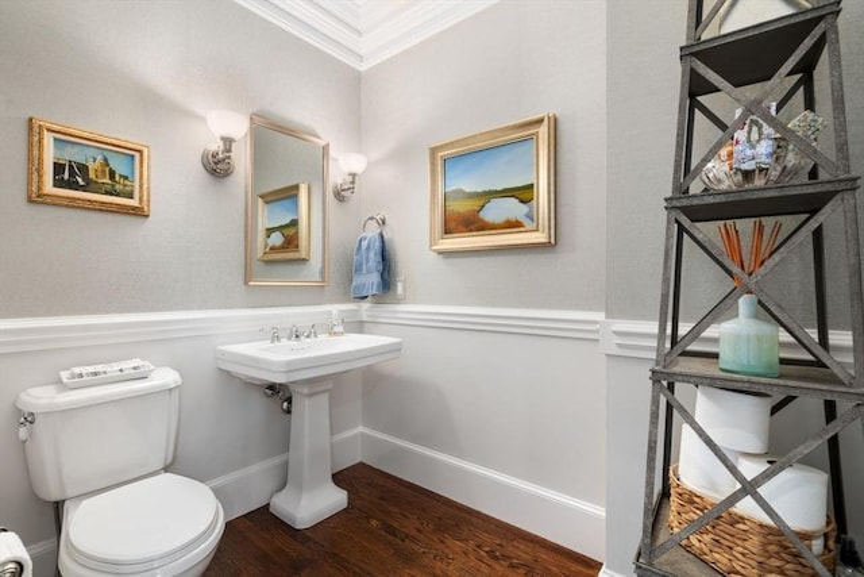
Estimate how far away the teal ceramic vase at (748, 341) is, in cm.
87.9
